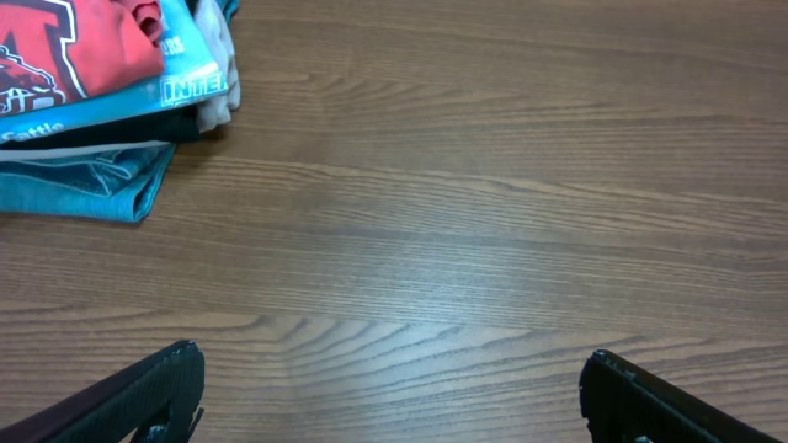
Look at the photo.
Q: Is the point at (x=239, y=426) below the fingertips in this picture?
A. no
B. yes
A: B.
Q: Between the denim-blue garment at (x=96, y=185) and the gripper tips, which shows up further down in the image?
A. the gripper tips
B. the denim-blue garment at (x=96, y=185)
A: A.
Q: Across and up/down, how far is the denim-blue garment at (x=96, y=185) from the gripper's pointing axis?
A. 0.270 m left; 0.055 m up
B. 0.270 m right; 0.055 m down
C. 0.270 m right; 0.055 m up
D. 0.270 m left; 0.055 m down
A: D.
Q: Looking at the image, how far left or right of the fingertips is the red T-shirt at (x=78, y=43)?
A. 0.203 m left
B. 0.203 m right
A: A.
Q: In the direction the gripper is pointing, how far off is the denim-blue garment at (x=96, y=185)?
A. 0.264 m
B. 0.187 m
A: A.
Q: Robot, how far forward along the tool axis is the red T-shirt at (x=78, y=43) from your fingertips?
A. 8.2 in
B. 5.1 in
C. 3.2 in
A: A.
